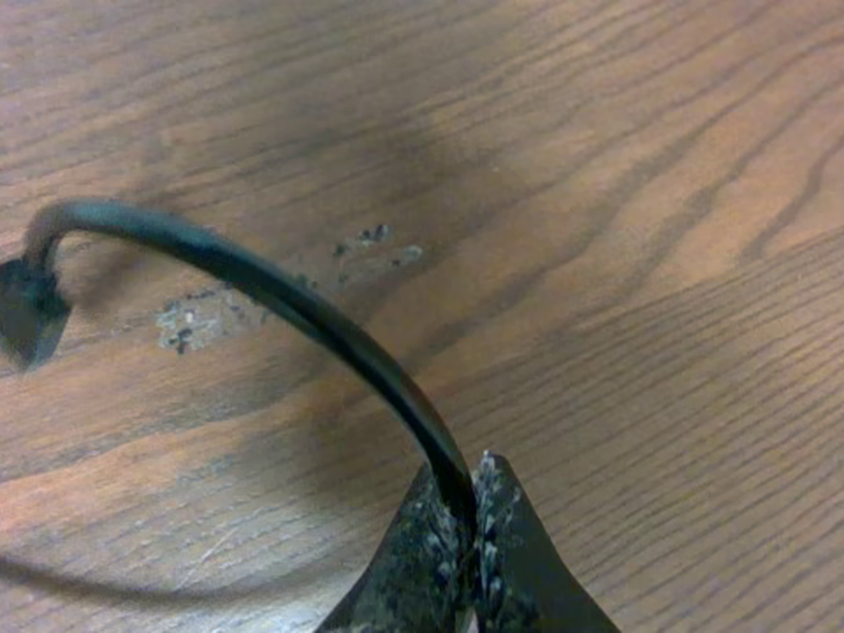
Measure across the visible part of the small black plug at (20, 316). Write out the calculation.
True size ≈ 2.4 cm
Endpoints: (4, 351), (41, 273)
Apparent size = √((41 - 4)² + (351 - 273)²) = 86 px
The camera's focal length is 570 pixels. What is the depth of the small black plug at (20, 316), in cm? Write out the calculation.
Distance from the camera = focal length × true size / apparent size = 570 × 2.4 / 86 = 15.9 cm
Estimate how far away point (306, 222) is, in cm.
18.0
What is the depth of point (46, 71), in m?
0.18
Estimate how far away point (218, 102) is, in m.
0.19
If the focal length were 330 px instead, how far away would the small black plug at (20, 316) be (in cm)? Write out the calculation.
Distance from the camera = focal length × true size / apparent size = 330 × 2.4 / 86 = 9.2 cm
